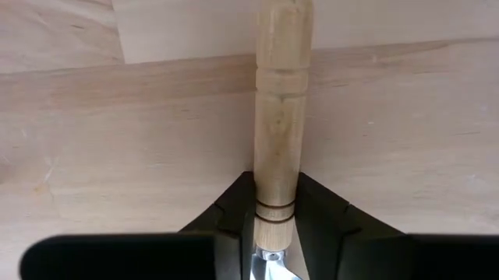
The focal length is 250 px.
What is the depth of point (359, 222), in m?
0.063
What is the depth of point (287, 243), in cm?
10.2
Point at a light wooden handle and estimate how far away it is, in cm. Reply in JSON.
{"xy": [284, 15], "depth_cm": 7.2}
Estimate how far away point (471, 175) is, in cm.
10.6
